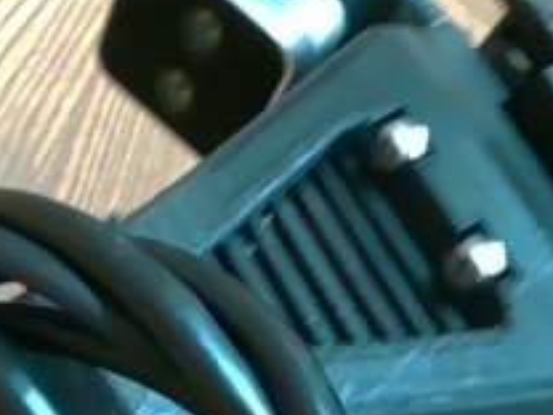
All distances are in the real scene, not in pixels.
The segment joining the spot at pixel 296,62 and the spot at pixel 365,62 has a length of 43 mm.
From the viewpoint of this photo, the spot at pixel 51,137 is 418 mm away.
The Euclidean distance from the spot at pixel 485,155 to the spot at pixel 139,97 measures 93 mm.
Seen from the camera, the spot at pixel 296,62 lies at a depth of 171 mm.
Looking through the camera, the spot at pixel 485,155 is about 125 mm away.
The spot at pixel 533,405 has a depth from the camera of 108 mm.
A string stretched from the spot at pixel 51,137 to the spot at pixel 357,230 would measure 319 mm.
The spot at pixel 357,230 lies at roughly 122 mm from the camera.
